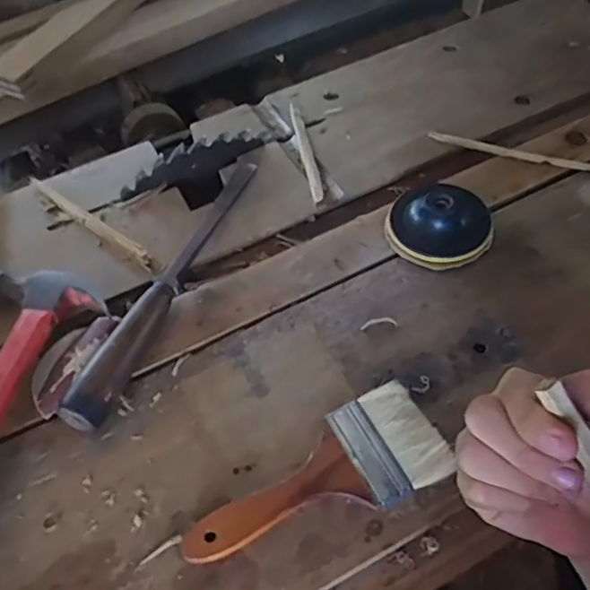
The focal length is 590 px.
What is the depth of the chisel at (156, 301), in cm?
51.9
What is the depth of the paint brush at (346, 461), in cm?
40.4
